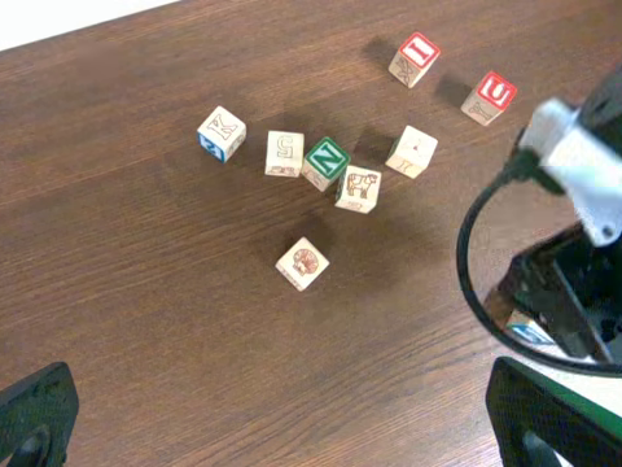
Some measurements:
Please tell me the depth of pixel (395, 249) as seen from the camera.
383 millimeters

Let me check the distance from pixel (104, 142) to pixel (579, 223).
369 millimeters

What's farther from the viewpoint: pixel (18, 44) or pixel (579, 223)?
Pixel (18, 44)

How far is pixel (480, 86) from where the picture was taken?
400 millimeters

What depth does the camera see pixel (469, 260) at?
391 millimeters

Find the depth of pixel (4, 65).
366 millimeters

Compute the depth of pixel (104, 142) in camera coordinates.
365 millimeters

